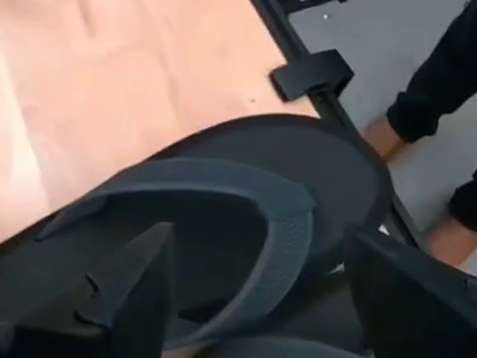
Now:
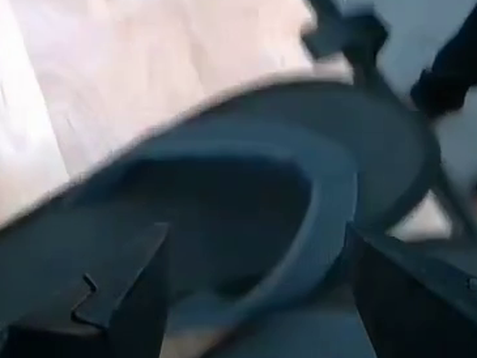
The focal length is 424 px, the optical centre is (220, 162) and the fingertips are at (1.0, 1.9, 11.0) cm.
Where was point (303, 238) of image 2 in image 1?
[261, 268]
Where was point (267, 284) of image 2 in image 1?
[228, 310]
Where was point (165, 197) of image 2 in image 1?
[139, 226]
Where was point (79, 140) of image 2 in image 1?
[60, 170]
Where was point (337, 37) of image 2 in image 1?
[303, 80]
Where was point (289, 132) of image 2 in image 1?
[253, 173]
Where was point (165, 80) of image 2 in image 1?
[141, 114]
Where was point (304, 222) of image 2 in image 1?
[262, 253]
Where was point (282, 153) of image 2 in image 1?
[245, 189]
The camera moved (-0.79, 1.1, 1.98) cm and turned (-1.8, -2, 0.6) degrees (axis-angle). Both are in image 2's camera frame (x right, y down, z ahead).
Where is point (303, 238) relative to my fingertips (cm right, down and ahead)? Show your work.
In image 1: (261, 268)
Lens distortion: small
Without the rotation = (261, 268) rotated by (1.8, 2, -0.6) degrees = (277, 254)
Shift in x = 277 − 303 = -26 px
Pixels from centre = 277 − 220 = 57 px
Depth = (focal length × move right − pixels from centre × move ahead) / shift = (424 × (-0.79) − 57 × 1.98) / (-26) = (-334.96 − 112.86) / (-26) = -447.82 / (-26) = 17.2 cm
Right of the camera = (x − centre x) × depth / focal length = (303 − 220) × 17.2 / 424 = 3.4 cm
Down from the camera = (y − centre y) × depth / focal length = (238 − 162) × 17.2 / 424 = 3.1 cm
From the fingertips = (right, down, depth) − fingertips = (3.4, 3.1, 17.2) − (1.0, 1.9, 11.0) = (2.4, 1.2, 6.2) cm
Would closing now pinch that exact spot? no
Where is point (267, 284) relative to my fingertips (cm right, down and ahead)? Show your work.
In image 1: (228, 310)
Lens distortion: small
Without the rotation = (228, 310) rotated by (1.8, 2, -0.6) degrees = (244, 295)
Shift in x = 244 − 267 = -23 px
Pixels from centre = 244 − 220 = 24 px
Depth = (focal length × move right − pixels from centre × move ahead) / shift = (424 × (-0.79) − 24 × 1.98) / (-23) = (-334.96 − 47.52) / (-23) = -382.48 / (-23) = 16.6 cm
Right of the camera = (x − centre x) × depth / focal length = (267 − 220) × 16.6 / 424 = 1.8 cm
Down from the camera = (y − centre y) × depth / focal length = (284 − 162) × 16.6 / 424 = 4.8 cm
From the fingertips = (right, down, depth) − fingertips = (1.8, 4.8, 16.6) − (1.0, 1.9, 11.0) = (0.8, 2.9, 5.6) cm
Would closing now pinch that exact spot? no
